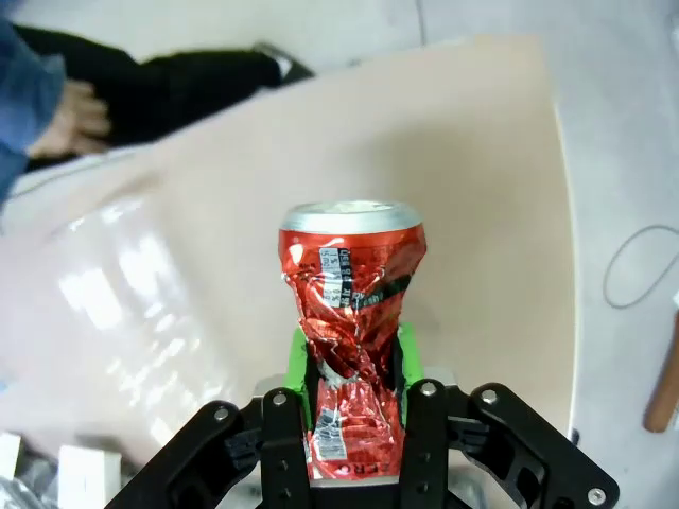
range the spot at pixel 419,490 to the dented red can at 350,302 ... 6.3 centimeters
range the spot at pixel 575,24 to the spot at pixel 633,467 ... 200.1 centimeters
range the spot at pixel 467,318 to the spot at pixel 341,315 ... 16.4 centimeters
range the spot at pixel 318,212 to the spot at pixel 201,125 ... 16.4 centimeters
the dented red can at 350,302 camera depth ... 12.2 centimeters
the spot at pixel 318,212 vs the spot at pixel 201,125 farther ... The spot at pixel 201,125
